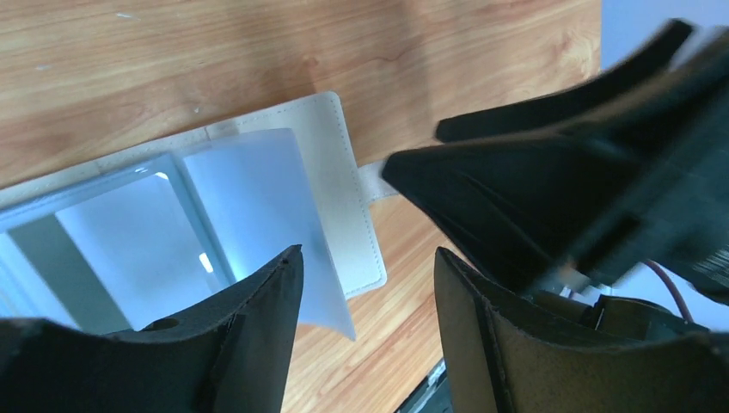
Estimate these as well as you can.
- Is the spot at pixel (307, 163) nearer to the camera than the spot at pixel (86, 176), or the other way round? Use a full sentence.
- Of the spot at pixel (86, 176) and the spot at pixel (307, 163), the lower depth value goes to the spot at pixel (86, 176).
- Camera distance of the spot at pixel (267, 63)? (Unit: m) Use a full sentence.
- From the lens, the spot at pixel (267, 63) is about 0.177 m away.
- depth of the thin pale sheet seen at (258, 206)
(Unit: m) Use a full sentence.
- The distance between the lens and the thin pale sheet seen at (258, 206) is 0.156 m.
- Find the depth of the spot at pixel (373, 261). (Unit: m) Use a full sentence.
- The distance between the lens and the spot at pixel (373, 261) is 0.198 m.
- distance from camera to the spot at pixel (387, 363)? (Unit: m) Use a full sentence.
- The depth of the spot at pixel (387, 363) is 0.277 m.
